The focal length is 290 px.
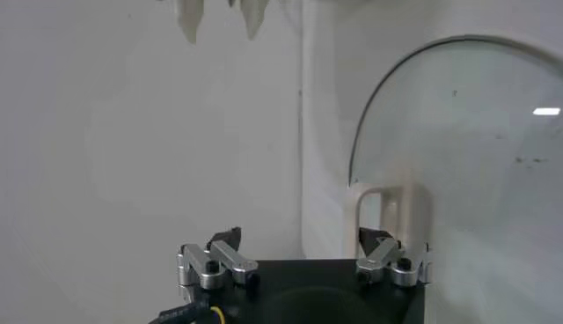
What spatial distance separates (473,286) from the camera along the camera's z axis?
0.196m

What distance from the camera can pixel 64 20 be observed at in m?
0.492

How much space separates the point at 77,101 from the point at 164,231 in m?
0.295

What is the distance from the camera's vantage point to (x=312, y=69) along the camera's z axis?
521mm

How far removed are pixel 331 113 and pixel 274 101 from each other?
185 millimetres

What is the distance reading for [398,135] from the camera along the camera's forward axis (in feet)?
0.891

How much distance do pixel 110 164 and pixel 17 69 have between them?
213mm

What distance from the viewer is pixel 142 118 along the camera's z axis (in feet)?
1.801

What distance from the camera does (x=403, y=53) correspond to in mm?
258

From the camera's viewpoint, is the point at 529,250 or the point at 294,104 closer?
the point at 529,250

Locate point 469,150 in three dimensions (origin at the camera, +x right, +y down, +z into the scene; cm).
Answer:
(12.5, -0.9, 19.4)

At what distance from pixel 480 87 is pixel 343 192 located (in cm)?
24.9

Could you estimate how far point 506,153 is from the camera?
169 millimetres

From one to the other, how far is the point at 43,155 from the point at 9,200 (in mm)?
104

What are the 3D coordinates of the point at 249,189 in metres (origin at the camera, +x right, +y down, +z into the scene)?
(-0.075, 0.053, 0.620)

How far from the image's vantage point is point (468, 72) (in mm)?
191

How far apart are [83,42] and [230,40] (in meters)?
0.256

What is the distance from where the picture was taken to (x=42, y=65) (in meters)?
0.498

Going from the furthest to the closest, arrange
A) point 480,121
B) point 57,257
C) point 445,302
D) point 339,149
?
point 57,257
point 339,149
point 445,302
point 480,121

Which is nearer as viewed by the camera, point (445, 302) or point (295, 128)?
point (445, 302)

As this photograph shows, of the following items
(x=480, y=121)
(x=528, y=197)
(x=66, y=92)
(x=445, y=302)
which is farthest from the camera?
(x=66, y=92)

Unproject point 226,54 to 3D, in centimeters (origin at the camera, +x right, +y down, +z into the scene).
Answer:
(-11.2, -21.4, 55.8)
